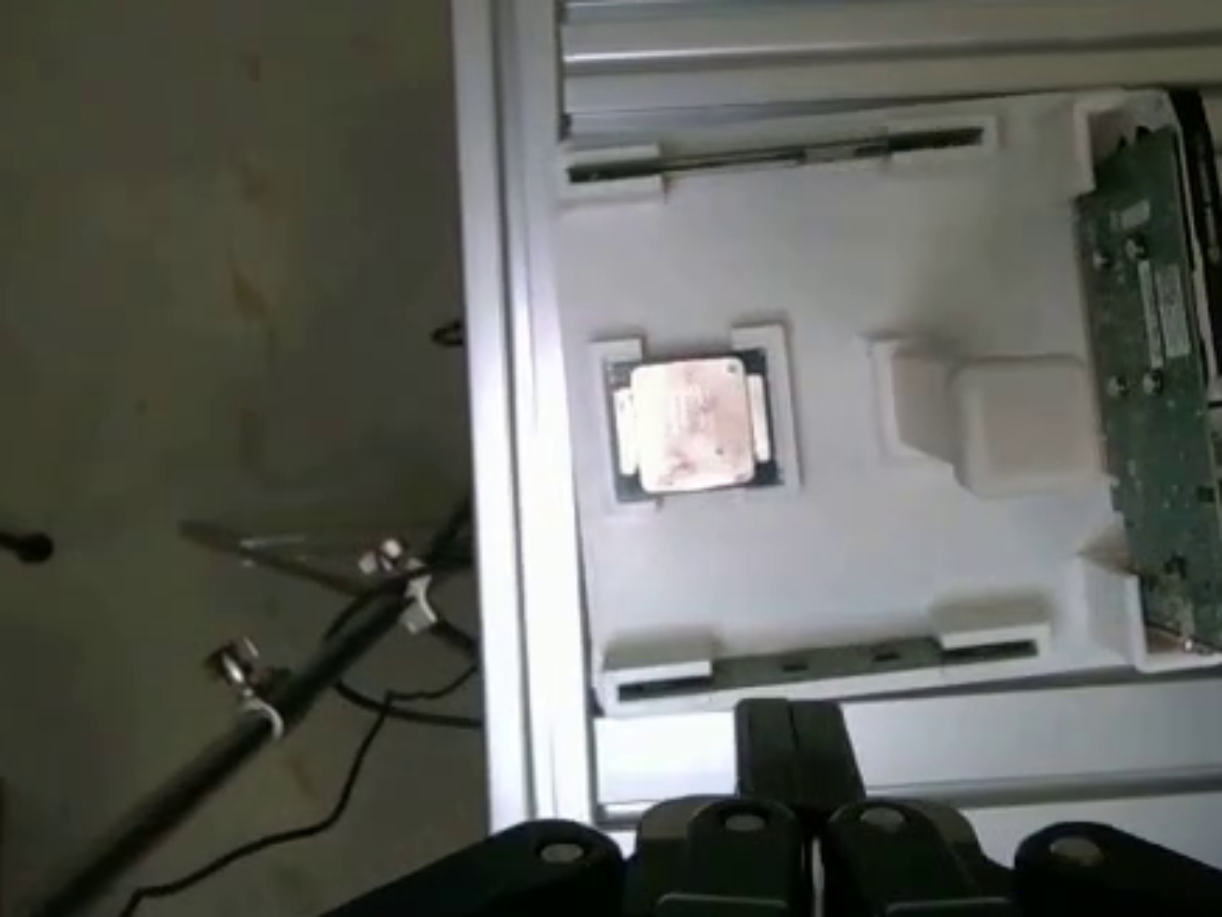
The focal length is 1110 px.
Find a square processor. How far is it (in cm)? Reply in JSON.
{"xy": [693, 416], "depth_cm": 36.2}
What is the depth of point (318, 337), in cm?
124.1
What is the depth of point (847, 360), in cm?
37.5
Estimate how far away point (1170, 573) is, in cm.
32.4
